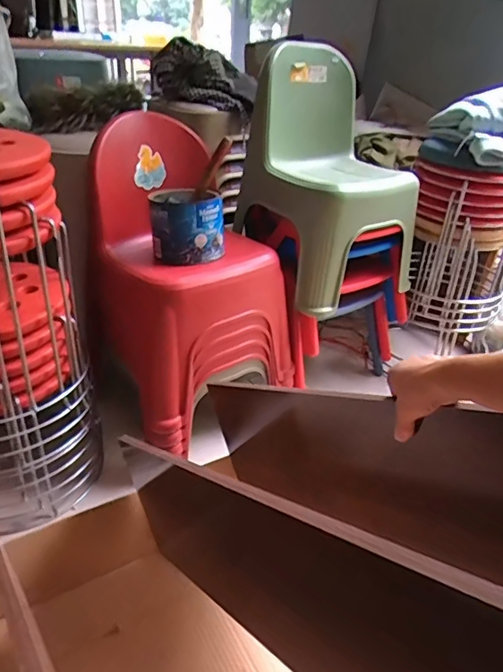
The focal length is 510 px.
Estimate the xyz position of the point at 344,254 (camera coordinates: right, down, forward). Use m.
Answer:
(0.211, -0.184, 1.150)

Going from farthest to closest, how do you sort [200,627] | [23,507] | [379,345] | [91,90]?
1. [379,345]
2. [91,90]
3. [23,507]
4. [200,627]

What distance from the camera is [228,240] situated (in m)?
1.153

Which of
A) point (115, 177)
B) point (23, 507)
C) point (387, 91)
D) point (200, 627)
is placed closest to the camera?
point (200, 627)

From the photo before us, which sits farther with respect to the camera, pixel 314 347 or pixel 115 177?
pixel 314 347

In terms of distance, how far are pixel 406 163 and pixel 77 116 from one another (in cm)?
95.6

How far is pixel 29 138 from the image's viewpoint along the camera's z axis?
853 millimetres

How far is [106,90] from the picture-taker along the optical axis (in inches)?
49.06

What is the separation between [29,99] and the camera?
3.879 ft

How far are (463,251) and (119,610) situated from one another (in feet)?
3.770

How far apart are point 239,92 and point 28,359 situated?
0.903m

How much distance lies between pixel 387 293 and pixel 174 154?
0.687 meters

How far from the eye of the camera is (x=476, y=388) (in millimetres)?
454

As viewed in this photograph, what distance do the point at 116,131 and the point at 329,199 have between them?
0.477 meters

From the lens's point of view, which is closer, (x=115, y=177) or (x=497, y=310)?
(x=115, y=177)

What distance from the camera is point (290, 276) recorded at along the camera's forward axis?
4.150 ft

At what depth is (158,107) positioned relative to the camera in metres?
1.434

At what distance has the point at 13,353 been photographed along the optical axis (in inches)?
34.04

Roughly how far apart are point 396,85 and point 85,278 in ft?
4.044

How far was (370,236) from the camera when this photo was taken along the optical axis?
1178 mm

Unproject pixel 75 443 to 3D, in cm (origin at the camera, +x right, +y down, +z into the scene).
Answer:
(-37.4, 22.8, 107.7)

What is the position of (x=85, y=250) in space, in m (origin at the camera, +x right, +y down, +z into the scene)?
(-0.382, -0.197, 1.165)
